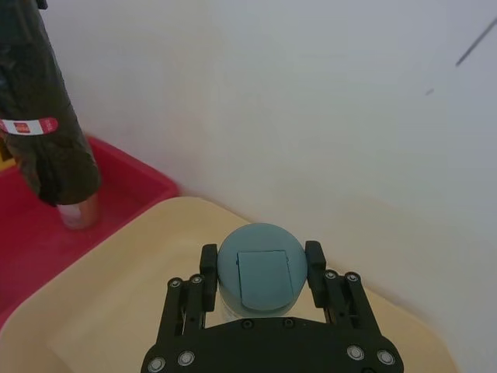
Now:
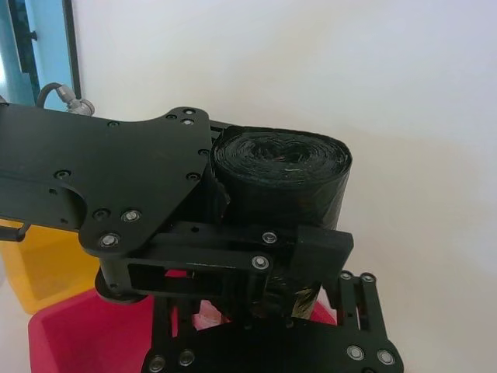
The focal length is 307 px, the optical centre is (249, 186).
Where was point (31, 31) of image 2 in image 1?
out of view
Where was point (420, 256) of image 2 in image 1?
[216, 112]
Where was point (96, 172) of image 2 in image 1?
out of view
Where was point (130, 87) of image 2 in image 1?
out of view
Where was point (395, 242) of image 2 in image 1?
[200, 106]
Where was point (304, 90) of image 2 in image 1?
out of view
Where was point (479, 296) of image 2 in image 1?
[251, 130]
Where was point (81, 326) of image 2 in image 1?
out of view
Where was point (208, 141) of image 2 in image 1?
out of view
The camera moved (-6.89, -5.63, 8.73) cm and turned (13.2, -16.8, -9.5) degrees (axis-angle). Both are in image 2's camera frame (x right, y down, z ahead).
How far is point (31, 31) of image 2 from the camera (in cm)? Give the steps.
Same point in image 1: out of view, so can't triangulate
Depth by eye ≈ 130.2 cm
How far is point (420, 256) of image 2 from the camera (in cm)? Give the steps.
Same point in image 1: (216, 112)
Lens distortion: small
Corrected for the turn = (216, 112) rotated by (-13.2, 16.8, 9.5) degrees = (313, 187)
Shift in x = 313 − 420 = -107 px
Pixels from centre = 313 − 249 = 64 px
Depth = (focal length × move right − pixels from centre × move ahead) / shift = (307 × (-6.89) − 64 × 8.73) / (-107) = (-2115.23 − 558.72) / (-107) = -2673.95 / (-107) = 25.0 cm
